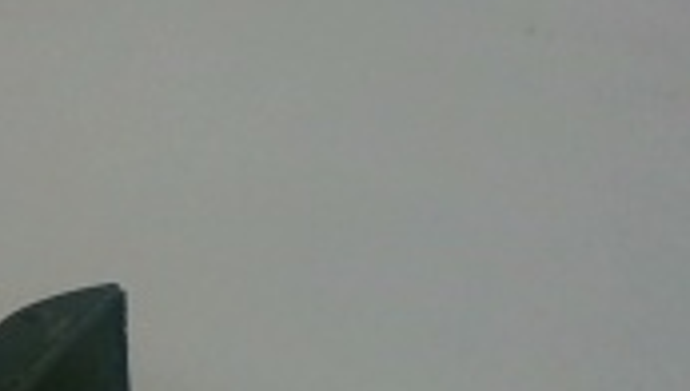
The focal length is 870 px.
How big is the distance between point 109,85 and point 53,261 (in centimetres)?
7.3

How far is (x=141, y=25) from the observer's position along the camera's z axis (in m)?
0.305

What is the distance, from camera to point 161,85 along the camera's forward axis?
11.09 inches

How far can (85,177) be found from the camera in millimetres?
254

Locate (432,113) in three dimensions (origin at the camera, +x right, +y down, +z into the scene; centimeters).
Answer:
(2.7, -2.4, 26.6)

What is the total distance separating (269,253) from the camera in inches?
9.06

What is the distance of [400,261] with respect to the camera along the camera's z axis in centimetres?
22.5

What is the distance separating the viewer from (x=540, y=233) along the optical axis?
9.03 inches

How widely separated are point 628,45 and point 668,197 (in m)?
0.068

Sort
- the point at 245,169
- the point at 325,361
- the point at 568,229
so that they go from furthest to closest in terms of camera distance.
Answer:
the point at 245,169 → the point at 568,229 → the point at 325,361

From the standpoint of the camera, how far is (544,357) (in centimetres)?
20.2

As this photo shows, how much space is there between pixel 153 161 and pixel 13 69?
0.069 meters

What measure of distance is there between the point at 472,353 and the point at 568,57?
119 mm

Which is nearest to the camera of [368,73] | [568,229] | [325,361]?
[325,361]

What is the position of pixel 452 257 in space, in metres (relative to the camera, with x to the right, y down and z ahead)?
(0.028, 0.016, 0.225)

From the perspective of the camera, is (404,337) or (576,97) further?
(576,97)

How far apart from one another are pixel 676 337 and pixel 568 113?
84 millimetres

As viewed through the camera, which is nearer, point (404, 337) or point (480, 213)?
point (404, 337)

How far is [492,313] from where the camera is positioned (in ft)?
0.696

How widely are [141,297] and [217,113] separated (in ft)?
0.235

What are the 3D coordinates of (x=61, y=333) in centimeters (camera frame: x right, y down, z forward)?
(-2.6, 1.3, 8.1)

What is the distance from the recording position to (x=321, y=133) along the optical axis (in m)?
0.262

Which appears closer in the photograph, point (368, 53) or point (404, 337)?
point (404, 337)
